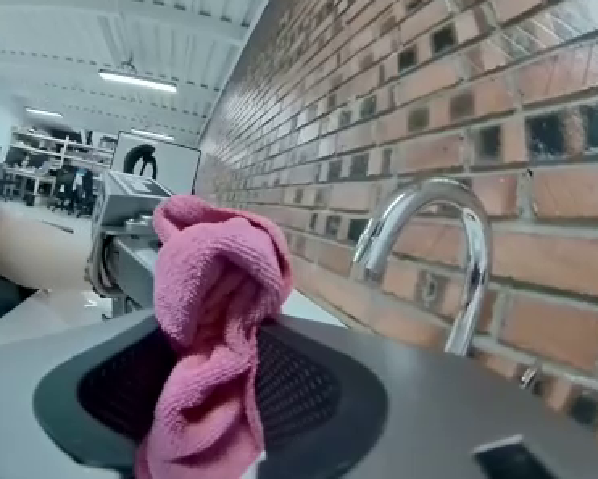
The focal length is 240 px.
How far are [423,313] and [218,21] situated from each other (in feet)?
9.015

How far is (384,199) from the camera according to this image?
0.419 m

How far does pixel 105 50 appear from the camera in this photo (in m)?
1.753

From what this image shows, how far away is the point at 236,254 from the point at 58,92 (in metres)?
4.241

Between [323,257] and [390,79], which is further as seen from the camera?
[323,257]

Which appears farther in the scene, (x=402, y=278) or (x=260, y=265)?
(x=402, y=278)

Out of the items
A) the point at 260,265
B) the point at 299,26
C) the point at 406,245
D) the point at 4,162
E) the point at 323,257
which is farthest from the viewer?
the point at 4,162

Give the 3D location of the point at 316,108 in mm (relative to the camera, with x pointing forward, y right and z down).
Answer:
(628, 66, -354)

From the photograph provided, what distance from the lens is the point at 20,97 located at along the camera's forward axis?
5.120ft

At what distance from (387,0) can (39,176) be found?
4.073 m

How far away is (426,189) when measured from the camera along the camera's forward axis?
173mm

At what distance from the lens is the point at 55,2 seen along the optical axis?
829 millimetres

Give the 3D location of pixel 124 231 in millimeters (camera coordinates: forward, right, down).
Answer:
(161, -137, -2)

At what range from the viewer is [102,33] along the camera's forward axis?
1463mm

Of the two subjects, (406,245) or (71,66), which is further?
(71,66)

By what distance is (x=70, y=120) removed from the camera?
84.66 inches

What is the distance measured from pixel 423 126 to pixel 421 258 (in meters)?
0.194

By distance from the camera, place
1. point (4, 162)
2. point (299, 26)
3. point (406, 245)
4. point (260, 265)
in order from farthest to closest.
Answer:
1. point (4, 162)
2. point (299, 26)
3. point (406, 245)
4. point (260, 265)

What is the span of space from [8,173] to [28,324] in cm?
408.2

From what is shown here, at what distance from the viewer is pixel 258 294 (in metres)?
0.082

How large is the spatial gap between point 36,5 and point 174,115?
2.382 metres

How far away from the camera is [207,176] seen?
7.897 ft

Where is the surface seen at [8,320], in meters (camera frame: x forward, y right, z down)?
(0.152, -0.318, 0.120)
